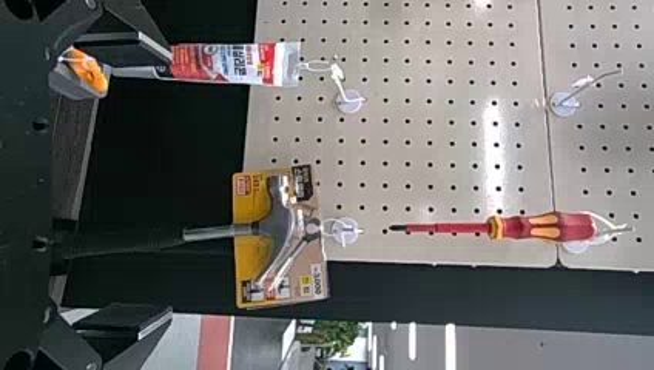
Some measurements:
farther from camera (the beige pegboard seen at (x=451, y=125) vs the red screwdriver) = the beige pegboard
